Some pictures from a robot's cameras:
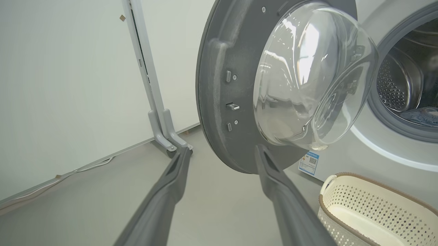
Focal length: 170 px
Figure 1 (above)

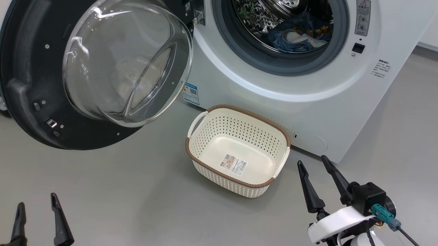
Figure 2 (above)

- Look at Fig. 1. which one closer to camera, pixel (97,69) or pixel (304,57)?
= pixel (304,57)
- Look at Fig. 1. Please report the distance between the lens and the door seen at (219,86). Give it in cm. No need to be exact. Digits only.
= 26
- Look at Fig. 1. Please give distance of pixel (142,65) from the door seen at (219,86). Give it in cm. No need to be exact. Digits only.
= 76
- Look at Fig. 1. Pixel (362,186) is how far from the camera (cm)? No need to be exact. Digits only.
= 55
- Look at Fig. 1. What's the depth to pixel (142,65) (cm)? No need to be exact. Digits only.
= 85
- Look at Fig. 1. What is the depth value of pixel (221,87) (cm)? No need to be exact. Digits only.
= 26
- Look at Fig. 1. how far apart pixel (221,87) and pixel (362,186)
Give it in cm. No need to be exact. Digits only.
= 61
